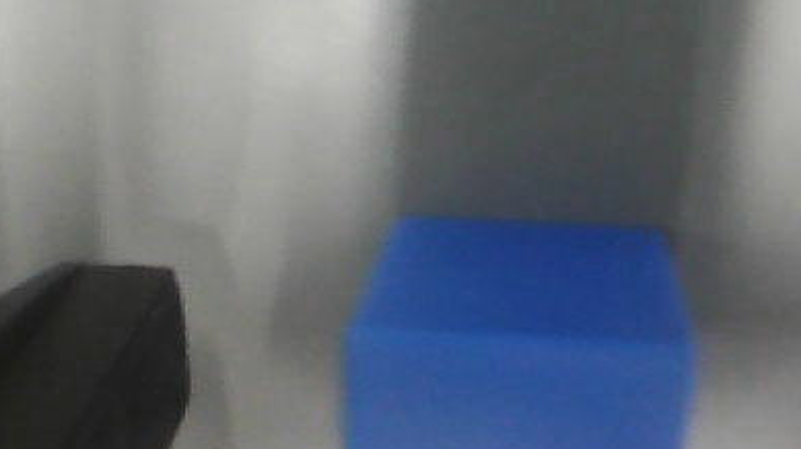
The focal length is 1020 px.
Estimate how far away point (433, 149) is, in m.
0.132
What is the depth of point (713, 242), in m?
0.136
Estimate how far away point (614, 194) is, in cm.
13.4
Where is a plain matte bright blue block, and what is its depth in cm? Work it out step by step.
Pixel: (521, 353)
Endpoints: (347, 417), (682, 435)
Size in pixels = √((682 - 347)² + (435 - 417)²) = 335 px
Real size ≈ 3.3 cm
Depth = focal length × real size / size in pixels = 1020 × 3.3 / 335 = 10.0 cm
